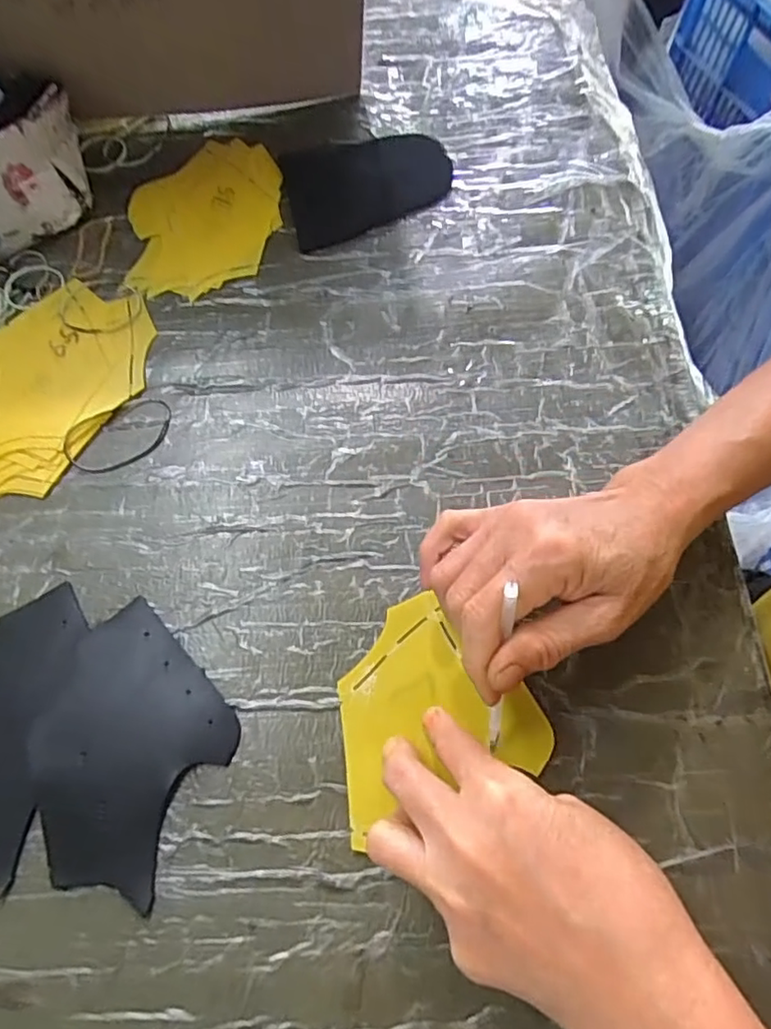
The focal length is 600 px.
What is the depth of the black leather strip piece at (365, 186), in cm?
46.3
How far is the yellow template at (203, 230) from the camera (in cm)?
46.1
